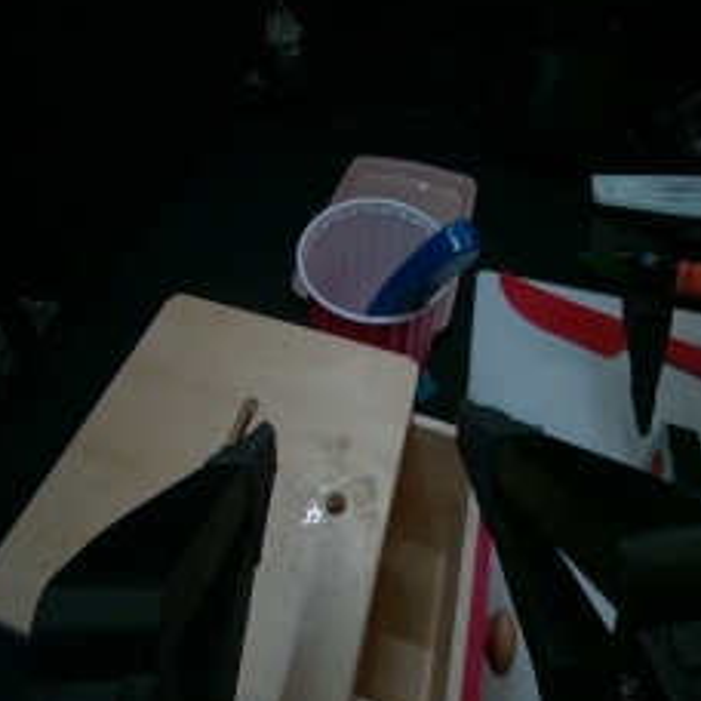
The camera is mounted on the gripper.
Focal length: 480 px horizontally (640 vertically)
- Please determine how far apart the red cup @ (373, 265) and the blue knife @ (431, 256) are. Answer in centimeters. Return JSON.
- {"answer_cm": 10.5}
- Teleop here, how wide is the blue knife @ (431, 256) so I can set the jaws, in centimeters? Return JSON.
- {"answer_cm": 1.9}
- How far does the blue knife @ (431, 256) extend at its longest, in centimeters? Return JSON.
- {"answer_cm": 5.7}
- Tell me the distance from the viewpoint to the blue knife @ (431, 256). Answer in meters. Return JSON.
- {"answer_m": 0.211}
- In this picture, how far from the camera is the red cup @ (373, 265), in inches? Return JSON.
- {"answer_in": 12.3}
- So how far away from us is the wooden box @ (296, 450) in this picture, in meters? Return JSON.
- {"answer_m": 0.192}
